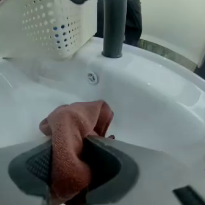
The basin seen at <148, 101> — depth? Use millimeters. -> approx. 144 mm
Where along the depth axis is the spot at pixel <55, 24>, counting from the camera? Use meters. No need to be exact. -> approx. 0.10 m
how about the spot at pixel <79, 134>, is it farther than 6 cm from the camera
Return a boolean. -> true
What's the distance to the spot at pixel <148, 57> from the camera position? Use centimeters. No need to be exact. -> approx. 19 cm
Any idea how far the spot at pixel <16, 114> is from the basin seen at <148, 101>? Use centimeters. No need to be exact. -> approx. 33 cm
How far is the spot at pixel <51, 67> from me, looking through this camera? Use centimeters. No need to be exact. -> approx. 24 cm
